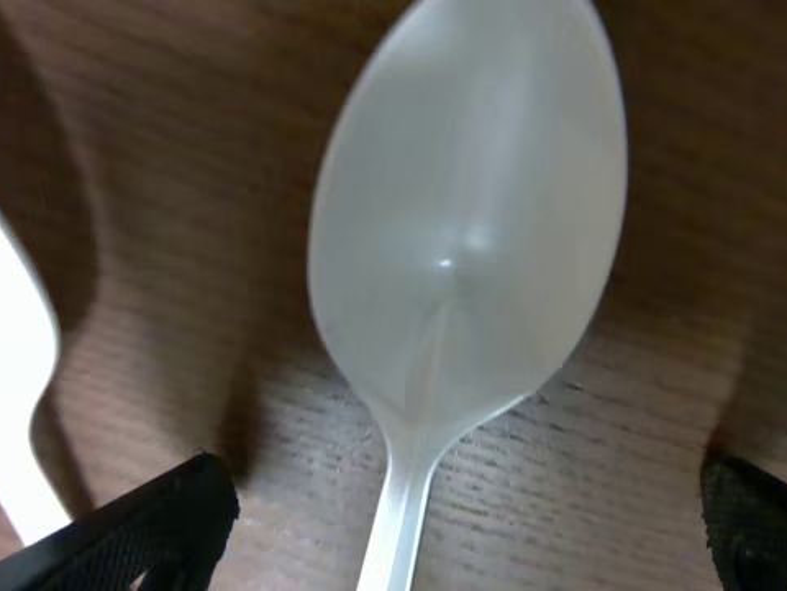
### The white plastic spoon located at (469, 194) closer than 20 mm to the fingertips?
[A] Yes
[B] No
[B] No

